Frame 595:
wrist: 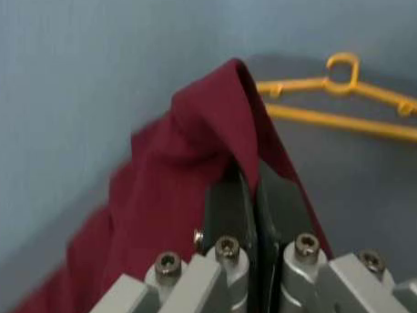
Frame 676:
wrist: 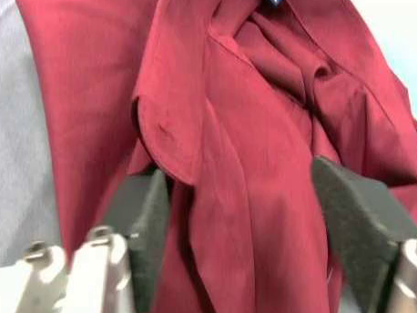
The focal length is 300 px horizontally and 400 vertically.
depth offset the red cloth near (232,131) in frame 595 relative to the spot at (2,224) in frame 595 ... -33.9 centimetres
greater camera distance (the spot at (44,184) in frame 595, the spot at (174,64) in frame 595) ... the spot at (174,64) in frame 595
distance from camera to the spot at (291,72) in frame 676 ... 22.7 centimetres
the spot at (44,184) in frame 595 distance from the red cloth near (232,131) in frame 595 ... 47.3 centimetres
